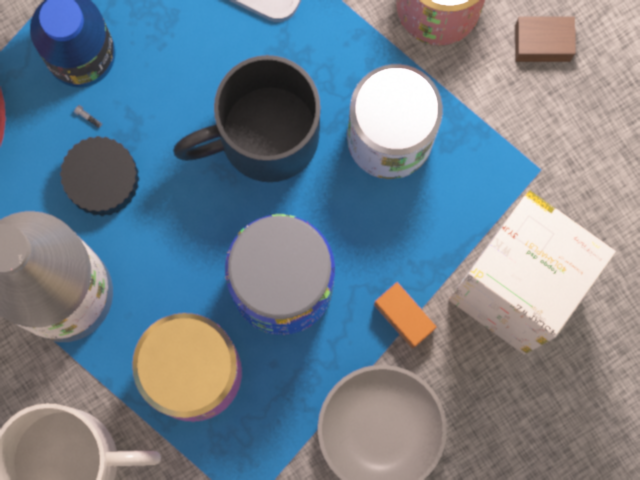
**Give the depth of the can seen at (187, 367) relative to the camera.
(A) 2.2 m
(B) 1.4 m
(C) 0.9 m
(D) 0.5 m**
(B) 1.4 m

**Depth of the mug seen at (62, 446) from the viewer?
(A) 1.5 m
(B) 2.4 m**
(A) 1.5 m

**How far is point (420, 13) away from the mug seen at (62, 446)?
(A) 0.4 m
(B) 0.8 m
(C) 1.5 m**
(A) 0.4 m

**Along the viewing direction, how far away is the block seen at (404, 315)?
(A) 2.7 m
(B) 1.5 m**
(B) 1.5 m

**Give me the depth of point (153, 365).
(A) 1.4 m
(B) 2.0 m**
(A) 1.4 m

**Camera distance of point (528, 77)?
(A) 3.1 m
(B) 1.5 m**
(B) 1.5 m

